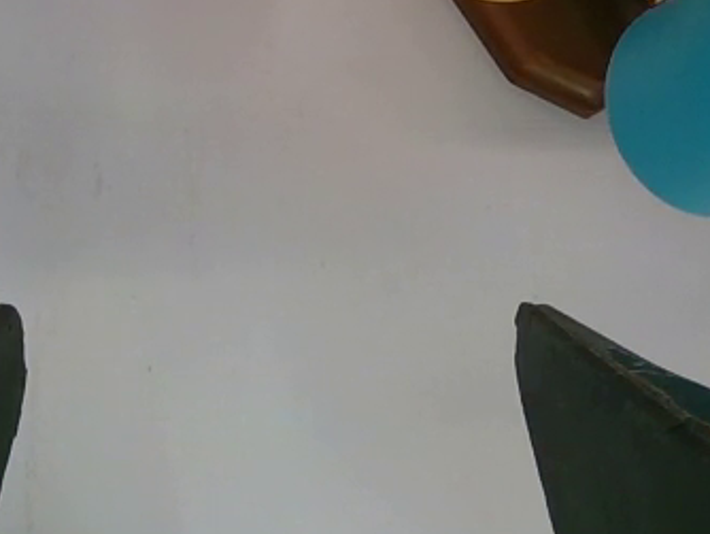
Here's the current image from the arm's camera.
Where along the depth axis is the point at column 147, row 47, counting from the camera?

373 millimeters

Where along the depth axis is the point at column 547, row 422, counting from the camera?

137 millimeters

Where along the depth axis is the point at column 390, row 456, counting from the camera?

362 millimeters

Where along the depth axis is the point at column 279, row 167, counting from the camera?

377 millimeters

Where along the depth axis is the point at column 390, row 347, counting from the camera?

372 millimeters

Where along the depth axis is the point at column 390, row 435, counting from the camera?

364 millimeters

